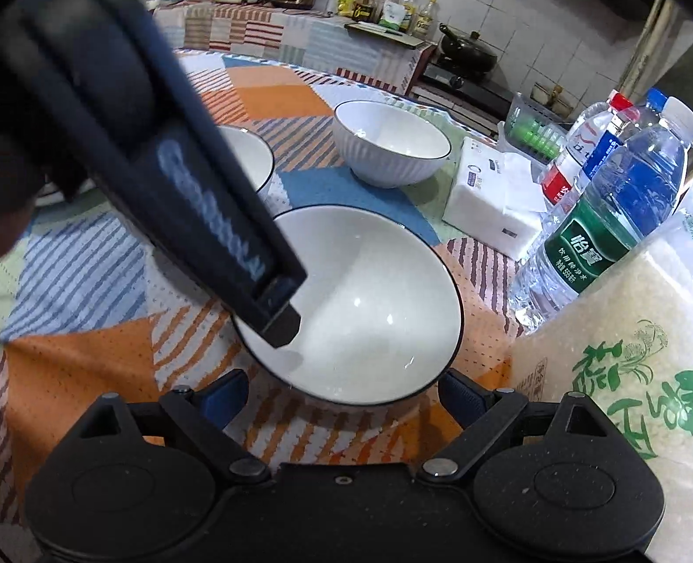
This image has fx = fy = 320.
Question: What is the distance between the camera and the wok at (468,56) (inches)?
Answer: About 41.1 inches.

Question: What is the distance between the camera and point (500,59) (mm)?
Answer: About 1160 millimetres.

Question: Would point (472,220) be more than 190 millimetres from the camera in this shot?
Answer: Yes.

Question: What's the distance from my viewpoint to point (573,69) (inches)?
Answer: About 40.4 inches.

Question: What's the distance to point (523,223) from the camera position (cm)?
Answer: About 27.0 centimetres.

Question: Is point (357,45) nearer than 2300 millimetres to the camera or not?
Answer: Yes.

